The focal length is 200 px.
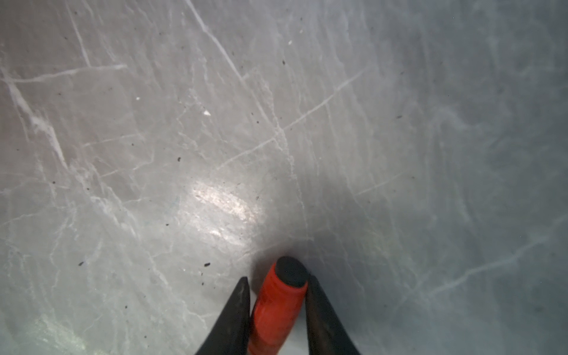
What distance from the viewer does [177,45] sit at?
3.61 inches

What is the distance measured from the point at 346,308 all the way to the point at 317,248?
31 millimetres

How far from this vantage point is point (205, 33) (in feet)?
0.293

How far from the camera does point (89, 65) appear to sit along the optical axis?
9.9 centimetres

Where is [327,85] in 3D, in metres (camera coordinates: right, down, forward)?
(0.020, -0.035, 0.084)

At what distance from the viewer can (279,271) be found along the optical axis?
83 mm

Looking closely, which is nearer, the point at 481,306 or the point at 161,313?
the point at 481,306

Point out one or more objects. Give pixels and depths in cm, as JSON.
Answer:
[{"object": "screwdriver", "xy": [278, 304], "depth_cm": 7.6}]

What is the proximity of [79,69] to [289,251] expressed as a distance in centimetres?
13.6

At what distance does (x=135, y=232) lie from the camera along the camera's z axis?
0.350ft

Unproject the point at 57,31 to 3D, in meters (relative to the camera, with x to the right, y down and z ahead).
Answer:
(-0.111, -0.067, 0.100)

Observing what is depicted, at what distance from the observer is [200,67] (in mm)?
91

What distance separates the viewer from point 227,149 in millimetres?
94

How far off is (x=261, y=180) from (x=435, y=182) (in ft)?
0.244

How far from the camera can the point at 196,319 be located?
10.8 centimetres

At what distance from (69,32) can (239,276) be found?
14.2 centimetres

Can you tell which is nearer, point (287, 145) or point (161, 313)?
point (287, 145)
